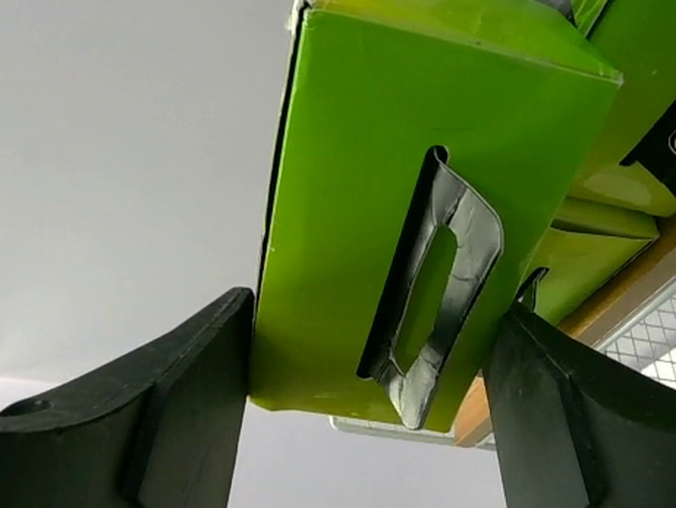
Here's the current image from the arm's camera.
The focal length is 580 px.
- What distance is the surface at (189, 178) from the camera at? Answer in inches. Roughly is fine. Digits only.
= 20
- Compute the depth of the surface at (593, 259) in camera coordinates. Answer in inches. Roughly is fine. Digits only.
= 7
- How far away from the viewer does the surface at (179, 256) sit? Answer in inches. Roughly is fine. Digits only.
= 24
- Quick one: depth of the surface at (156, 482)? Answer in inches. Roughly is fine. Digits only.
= 3
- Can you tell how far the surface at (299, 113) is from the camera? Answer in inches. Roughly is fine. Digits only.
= 4
